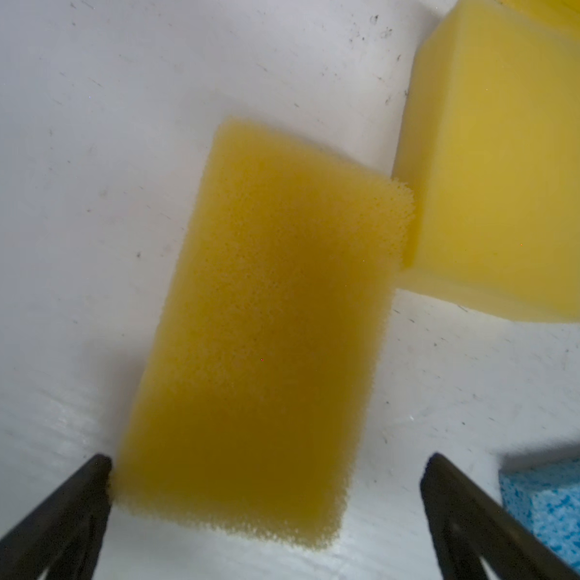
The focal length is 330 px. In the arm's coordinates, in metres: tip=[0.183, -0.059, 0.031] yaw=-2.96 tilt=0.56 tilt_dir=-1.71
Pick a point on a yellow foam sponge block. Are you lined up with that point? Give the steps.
Yellow foam sponge block: at (507, 115)
Spot straight below the gripper: (247, 434)
Gap right in the image ≈ 0.088 m
Gap up in the image ≈ 0.108 m
Image right, in the arm's axes = (cos(yaw), sin(yaw)) = (cos(-2.96), sin(-2.96)) = (-0.984, -0.181)
Image up, in the arm's axes = (-sin(yaw), cos(yaw)) = (0.181, -0.984)
Move = gap right × image right + gap up × image up = 0.088 × (-0.984, -0.181) + 0.108 × (0.181, -0.984) = (-0.067, -0.122) m
Target = tip + move = (0.183, -0.059) + (-0.067, -0.122) = (0.116, -0.181) m
Length of the move = √((-0.067)² + (-0.122)²) = 0.139 m
Lined up (within 0.02 m)? 0.139 ≥ 0.02, so no
